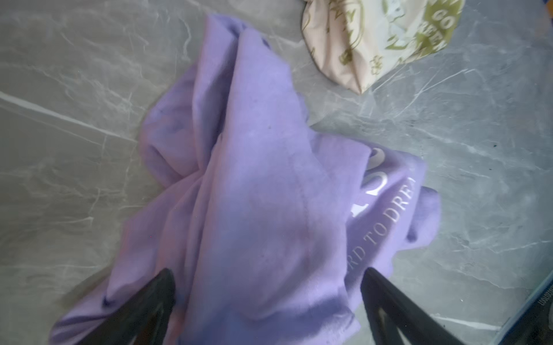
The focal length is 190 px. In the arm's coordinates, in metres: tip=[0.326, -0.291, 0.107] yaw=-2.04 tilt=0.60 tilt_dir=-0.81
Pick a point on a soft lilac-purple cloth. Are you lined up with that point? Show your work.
Soft lilac-purple cloth: at (265, 228)
Going straight down, the gripper lands at: (265, 274)
Error right in the picture ≈ 0.000 m
Error up in the picture ≈ 0.021 m
Picture right, in the arm's axes = (cos(yaw), sin(yaw)) = (cos(-2.04), sin(-2.04)) = (-0.452, -0.892)
Picture up, in the arm's axes = (-sin(yaw), cos(yaw)) = (0.892, -0.452)
Move = error right × picture right + error up × picture up = 0.000 × (-0.452, -0.892) + 0.021 × (0.892, -0.452) = (0.019, -0.009) m
Goal = tip + move = (0.326, -0.291) + (0.019, -0.009) = (0.345, -0.300) m
Distance to move = √(0.019² + (-0.009)²) = 0.021 m
Lined up (within 0.02 m)? 0.021 ≥ 0.02, so no
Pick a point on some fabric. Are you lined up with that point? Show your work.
Fabric: at (363, 36)
Going straight down, the gripper lands at: (265, 274)
Error right in the picture ≈ 0.093 m
Error up in the picture ≈ 0.162 m
Picture right, in the arm's axes = (cos(yaw), sin(yaw)) = (cos(-2.04), sin(-2.04)) = (-0.452, -0.892)
Picture up, in the arm's axes = (-sin(yaw), cos(yaw)) = (0.892, -0.452)
Move = error right × picture right + error up × picture up = 0.093 × (-0.452, -0.892) + 0.162 × (0.892, -0.452) = (0.102, -0.156) m
Goal = tip + move = (0.326, -0.291) + (0.102, -0.156) = (0.428, -0.447) m
Distance to move = √(0.102² + (-0.156)²) = 0.186 m
Lined up (within 0.02 m)? 0.186 ≥ 0.02, so no
